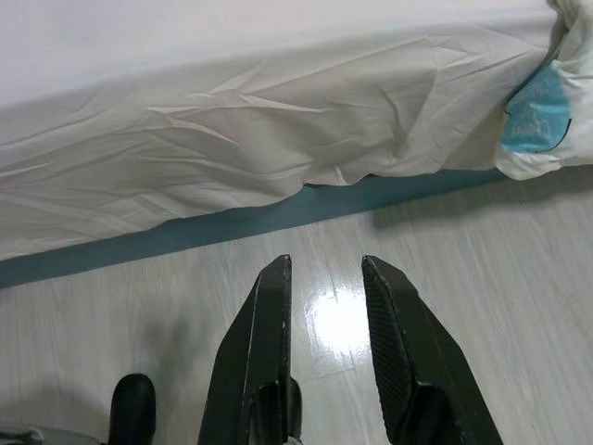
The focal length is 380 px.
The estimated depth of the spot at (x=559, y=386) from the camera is 65.1 centimeters.
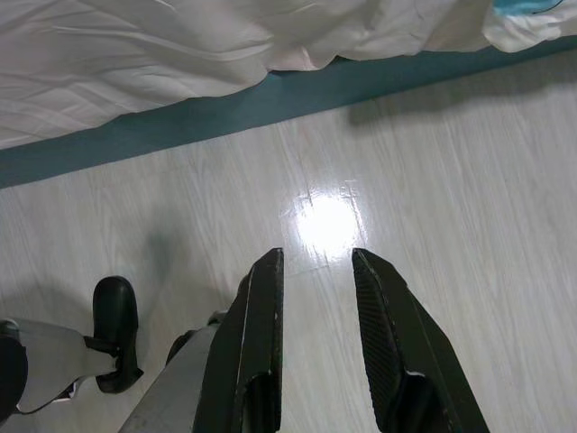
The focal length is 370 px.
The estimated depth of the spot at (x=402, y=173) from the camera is 66.1 centimeters.
